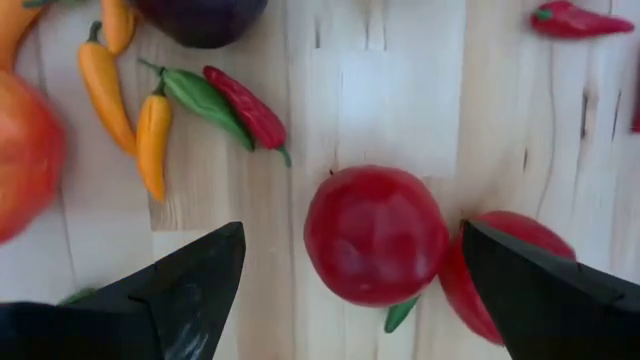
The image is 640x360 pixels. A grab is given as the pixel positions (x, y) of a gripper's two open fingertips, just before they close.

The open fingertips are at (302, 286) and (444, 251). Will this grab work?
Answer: Yes

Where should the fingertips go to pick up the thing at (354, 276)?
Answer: [[300, 279], [441, 171]]

